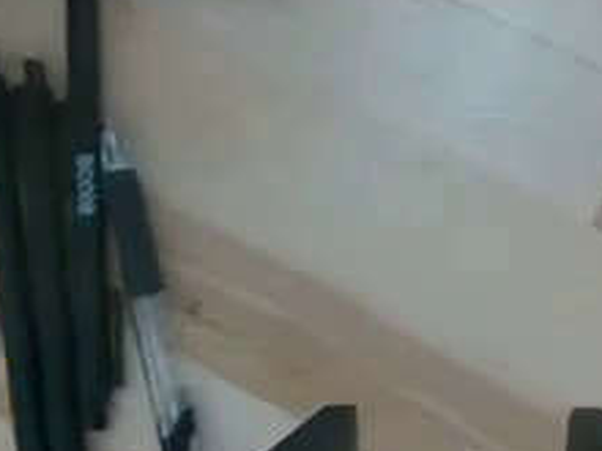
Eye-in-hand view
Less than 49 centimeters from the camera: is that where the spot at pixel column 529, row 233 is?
Yep.
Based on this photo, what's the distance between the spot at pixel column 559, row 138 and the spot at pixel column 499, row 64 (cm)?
2.9 centimeters.
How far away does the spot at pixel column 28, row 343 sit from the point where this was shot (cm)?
27.6 centimeters.
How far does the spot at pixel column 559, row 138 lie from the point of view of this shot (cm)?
25.9 centimeters.
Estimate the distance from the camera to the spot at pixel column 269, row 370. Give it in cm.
26.5 centimeters.
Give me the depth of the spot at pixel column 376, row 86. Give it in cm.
27.1 centimeters.
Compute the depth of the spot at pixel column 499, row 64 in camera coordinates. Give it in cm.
26.5 centimeters.
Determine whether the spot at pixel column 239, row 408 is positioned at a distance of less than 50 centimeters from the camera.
Yep.
